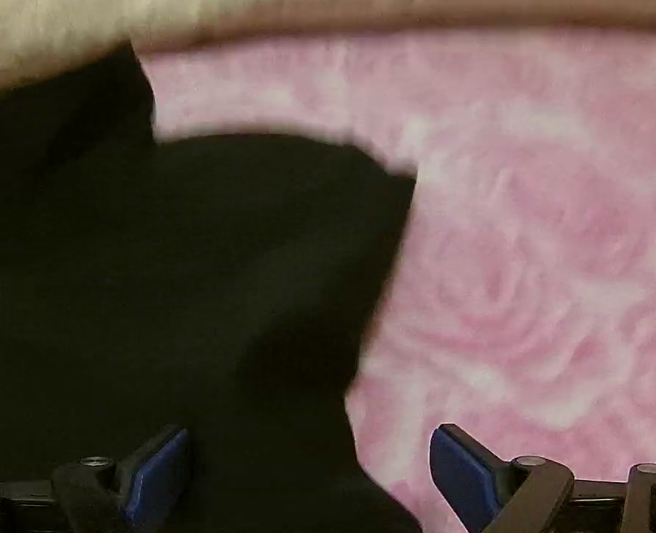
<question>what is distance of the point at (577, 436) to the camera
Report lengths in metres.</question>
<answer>0.21 m or so.</answer>
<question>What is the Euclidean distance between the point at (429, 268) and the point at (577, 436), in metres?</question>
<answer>Roughly 0.11 m.</answer>
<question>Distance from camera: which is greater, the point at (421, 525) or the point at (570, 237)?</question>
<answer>The point at (570, 237) is farther.</answer>
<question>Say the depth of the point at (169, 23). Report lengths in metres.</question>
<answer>The point at (169, 23) sits about 0.37 m away.</answer>
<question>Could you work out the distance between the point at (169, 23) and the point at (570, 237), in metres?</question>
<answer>The distance is about 0.32 m.</answer>
